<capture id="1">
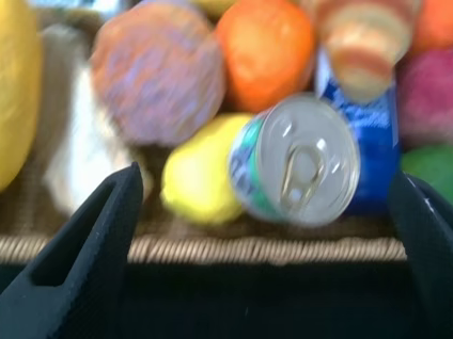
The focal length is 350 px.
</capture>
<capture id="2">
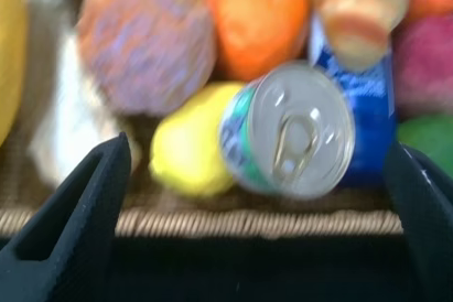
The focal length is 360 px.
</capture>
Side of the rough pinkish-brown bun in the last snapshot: left.
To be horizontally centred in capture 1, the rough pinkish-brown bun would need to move right.
